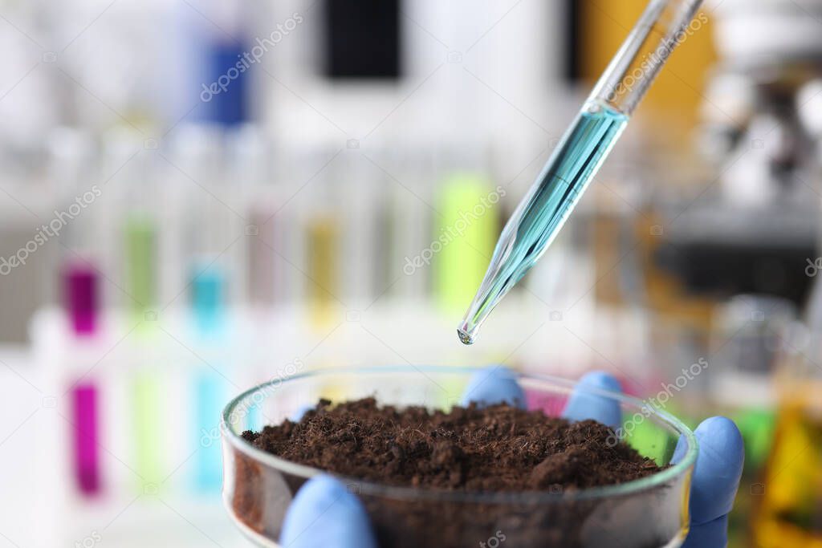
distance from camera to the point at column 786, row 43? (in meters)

0.393 m

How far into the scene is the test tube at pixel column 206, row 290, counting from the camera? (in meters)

0.476 m

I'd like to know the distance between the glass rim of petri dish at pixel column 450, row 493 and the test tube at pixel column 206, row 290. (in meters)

0.283 m

